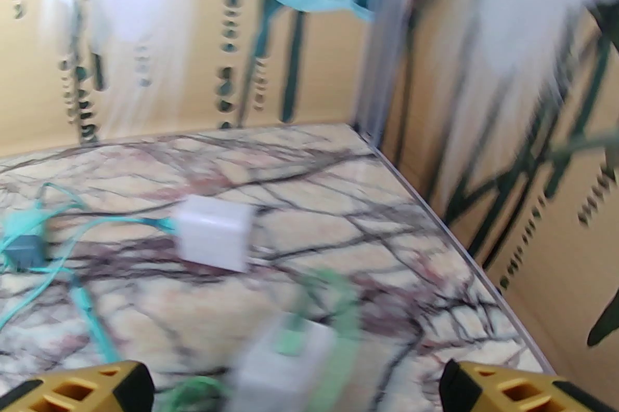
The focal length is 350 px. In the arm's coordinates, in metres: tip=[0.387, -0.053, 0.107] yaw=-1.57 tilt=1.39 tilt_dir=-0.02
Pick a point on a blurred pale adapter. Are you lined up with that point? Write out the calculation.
Blurred pale adapter: pixel (283, 376)
Where the gripper would land, going straight down: (291, 407)
Gap right in the image ≈ -0.004 m
Gap up in the image ≈ 0.013 m
Image right, in the arm's axes = (cos(yaw), sin(yaw)) = (cos(-1.57), sin(-1.57)) = (0.001, -1.000)
Image up, in the arm's axes = (-sin(yaw), cos(yaw)) = (1.000, 0.001)
Move = gap right · image right + gap up · image up = -0.004 · (0.001, -1.000) + 0.013 · (1.000, 0.001) = (0.013, 0.004) m
New position = tip + move = (0.387, -0.053) + (0.013, 0.004) = (0.400, -0.049) m
Length of the move = √(0.013² + 0.004²) = 0.014 m
Lined up (within 0.02 m)? 0.014 < 0.02, so yes
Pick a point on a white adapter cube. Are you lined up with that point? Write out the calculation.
White adapter cube: pixel (214, 234)
Where the gripper would land, going straight down: (291, 407)
Gap right in the image ≈ -0.053 m
Gap up in the image ≈ 0.127 m
Image right, in the arm's axes = (cos(yaw), sin(yaw)) = (cos(-1.57), sin(-1.57)) = (0.001, -1.000)
Image up, in the arm's axes = (-sin(yaw), cos(yaw)) = (1.000, 0.001)
Move = gap right · image right + gap up · image up = -0.053 · (0.001, -1.000) + 0.127 · (1.000, 0.001) = (0.127, 0.053) m
New position = tip + move = (0.387, -0.053) + (0.127, 0.053) = (0.514, 0.000) m
Length of the move = √(0.127² + 0.053²) = 0.138 m
Lined up (within 0.02 m)? 0.138 ≥ 0.02, so no
